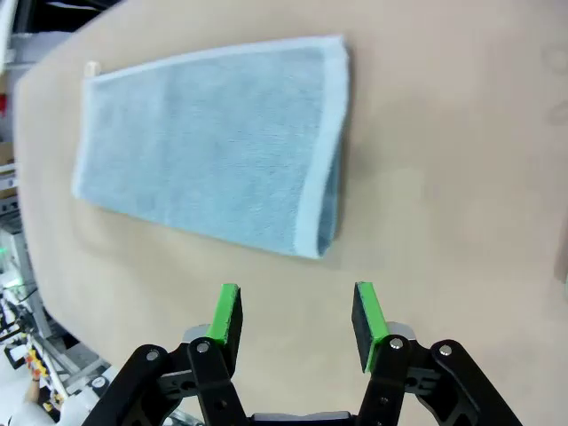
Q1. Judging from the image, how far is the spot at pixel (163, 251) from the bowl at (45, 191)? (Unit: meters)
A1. No bowl in view, so I can't say.

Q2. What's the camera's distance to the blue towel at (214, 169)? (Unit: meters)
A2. About 0.285 meters

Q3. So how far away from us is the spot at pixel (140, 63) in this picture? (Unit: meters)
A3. About 0.307 meters

